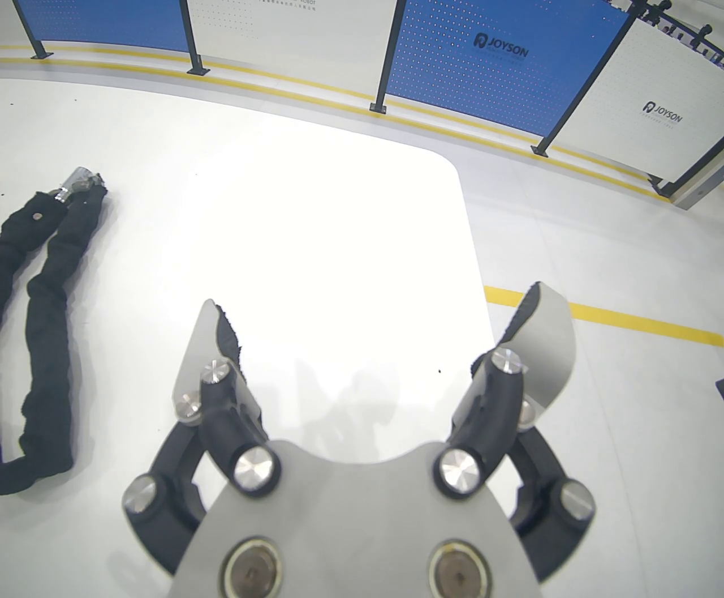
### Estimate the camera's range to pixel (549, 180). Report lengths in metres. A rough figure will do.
2.00 m

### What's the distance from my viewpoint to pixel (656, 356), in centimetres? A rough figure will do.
130 cm

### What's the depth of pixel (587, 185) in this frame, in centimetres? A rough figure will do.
208 cm

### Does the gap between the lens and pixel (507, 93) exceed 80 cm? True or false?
true

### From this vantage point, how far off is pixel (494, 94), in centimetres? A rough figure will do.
198 cm

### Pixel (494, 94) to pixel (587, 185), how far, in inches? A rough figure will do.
41 in

